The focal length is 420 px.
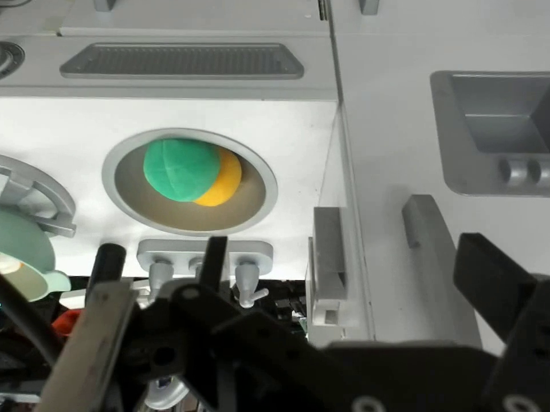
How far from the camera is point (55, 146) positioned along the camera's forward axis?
352 mm

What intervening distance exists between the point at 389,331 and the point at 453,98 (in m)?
0.197

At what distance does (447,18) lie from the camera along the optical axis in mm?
380

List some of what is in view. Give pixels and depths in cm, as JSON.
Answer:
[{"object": "yellow ball", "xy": [221, 183], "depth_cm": 40.2}, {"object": "grey sink", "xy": [264, 197], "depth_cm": 41.3}, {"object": "handle", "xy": [442, 280], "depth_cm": 20.1}]

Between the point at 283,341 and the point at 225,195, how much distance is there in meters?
0.335

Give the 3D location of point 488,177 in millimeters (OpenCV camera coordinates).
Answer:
(138, -19, 274)

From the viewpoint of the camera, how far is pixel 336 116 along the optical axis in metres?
0.322

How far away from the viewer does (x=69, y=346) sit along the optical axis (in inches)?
3.59

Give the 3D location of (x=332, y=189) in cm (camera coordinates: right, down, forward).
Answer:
(4.5, -1.3, 33.5)

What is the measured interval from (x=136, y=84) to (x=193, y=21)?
9.6 centimetres

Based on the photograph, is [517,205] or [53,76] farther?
[53,76]

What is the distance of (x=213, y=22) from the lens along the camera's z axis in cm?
37.0

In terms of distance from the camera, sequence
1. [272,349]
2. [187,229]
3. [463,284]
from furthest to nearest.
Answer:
[187,229]
[463,284]
[272,349]

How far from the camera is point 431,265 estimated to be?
0.703 feet

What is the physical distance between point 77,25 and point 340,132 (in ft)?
0.818

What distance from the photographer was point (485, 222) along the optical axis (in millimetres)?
252

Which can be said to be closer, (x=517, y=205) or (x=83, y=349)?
(x=83, y=349)

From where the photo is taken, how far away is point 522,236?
0.813 ft
